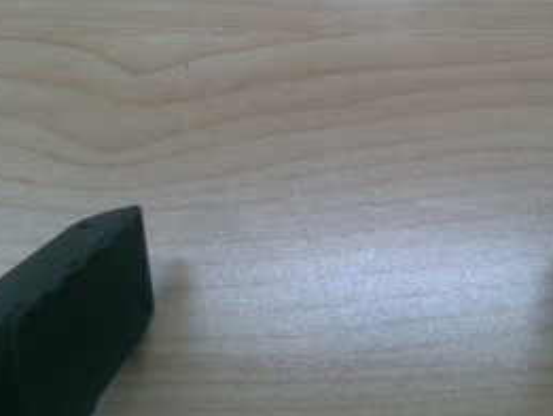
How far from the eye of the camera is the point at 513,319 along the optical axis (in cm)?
8.7

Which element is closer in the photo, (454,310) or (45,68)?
(454,310)

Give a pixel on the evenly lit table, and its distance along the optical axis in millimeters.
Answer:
(361,102), 113 millimeters

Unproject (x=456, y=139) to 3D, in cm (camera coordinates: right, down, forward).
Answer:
(4.3, -1.6, 10.5)

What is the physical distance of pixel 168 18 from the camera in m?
0.133

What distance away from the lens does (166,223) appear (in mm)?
105

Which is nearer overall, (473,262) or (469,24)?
(473,262)

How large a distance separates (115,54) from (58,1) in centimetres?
2.9

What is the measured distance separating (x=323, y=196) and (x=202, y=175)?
1.12 inches

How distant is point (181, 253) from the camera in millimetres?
101

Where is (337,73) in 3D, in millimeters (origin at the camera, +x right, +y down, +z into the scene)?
(16, -35, 118)

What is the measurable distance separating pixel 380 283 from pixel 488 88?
0.193ft

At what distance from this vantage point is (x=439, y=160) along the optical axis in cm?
10.4

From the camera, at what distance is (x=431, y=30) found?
0.397 feet

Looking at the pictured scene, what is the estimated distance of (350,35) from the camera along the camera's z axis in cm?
12.3

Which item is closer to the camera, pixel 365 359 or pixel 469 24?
pixel 365 359

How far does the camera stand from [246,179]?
10.7cm

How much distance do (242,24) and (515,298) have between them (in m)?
0.099
